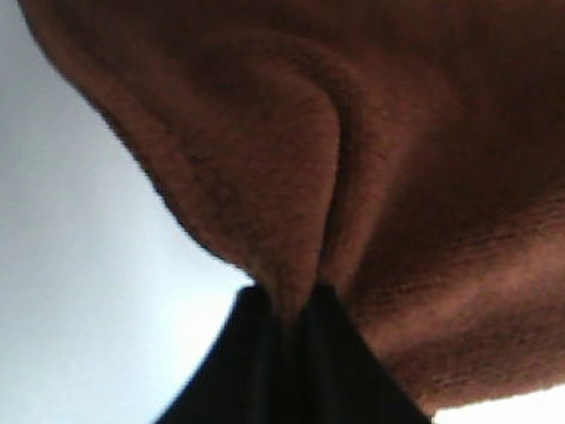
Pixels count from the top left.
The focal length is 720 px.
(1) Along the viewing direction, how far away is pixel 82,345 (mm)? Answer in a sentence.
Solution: Pixel 82,345 lies at roughly 196 millimetres from the camera.
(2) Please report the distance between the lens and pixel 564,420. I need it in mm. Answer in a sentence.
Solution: The camera is separated from pixel 564,420 by 270 millimetres.
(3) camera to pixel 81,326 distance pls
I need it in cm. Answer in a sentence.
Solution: The range from the camera to pixel 81,326 is 19.4 centimetres.
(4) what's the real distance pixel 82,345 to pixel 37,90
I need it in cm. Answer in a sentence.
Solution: The distance from pixel 82,345 to pixel 37,90 is 7.0 centimetres.
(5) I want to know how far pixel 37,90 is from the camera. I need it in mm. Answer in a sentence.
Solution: From where the picture was taken, pixel 37,90 is about 165 millimetres away.
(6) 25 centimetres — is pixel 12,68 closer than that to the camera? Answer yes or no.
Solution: yes
